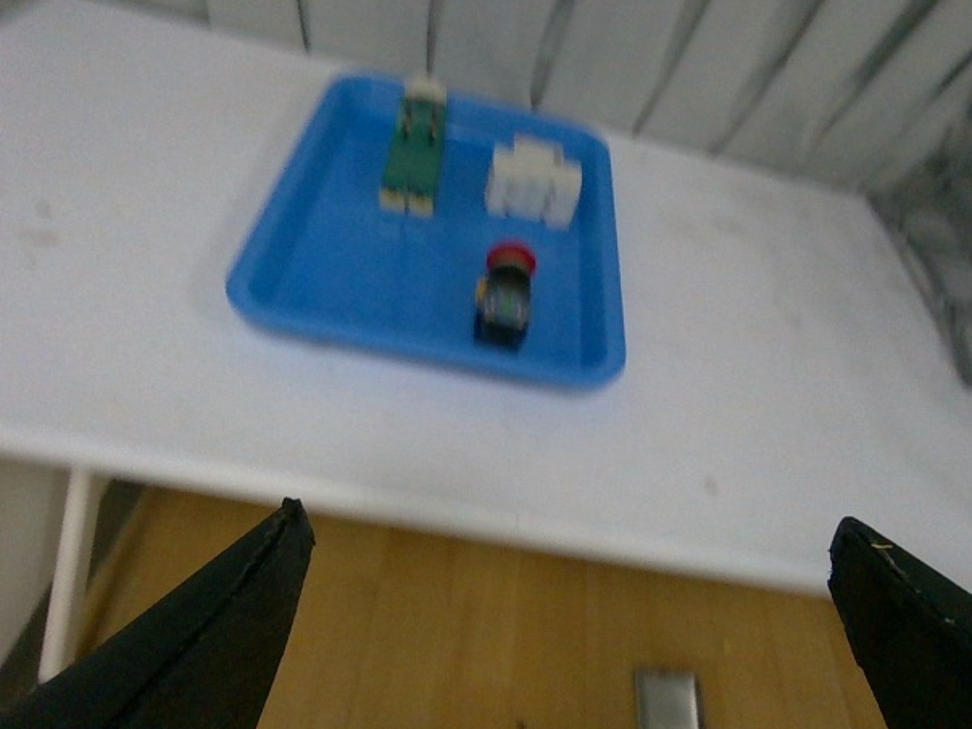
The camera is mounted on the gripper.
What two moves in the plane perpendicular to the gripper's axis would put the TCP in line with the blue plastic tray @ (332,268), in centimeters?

left by 13.3, down by 9.8

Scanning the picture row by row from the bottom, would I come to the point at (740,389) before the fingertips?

no

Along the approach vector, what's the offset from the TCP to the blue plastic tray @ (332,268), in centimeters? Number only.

37.1

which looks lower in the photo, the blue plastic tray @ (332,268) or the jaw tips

the jaw tips

